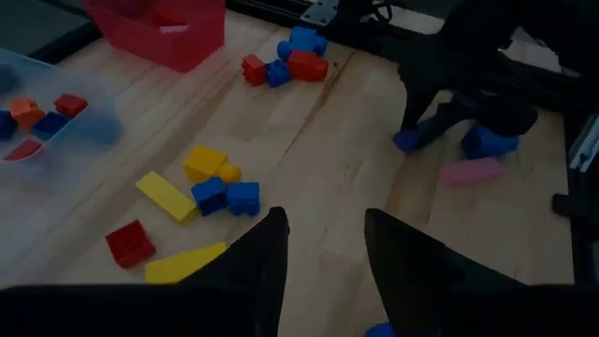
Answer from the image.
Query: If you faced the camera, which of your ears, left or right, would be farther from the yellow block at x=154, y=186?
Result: left
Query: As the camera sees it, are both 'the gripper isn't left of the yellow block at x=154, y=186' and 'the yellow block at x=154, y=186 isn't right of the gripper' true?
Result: yes
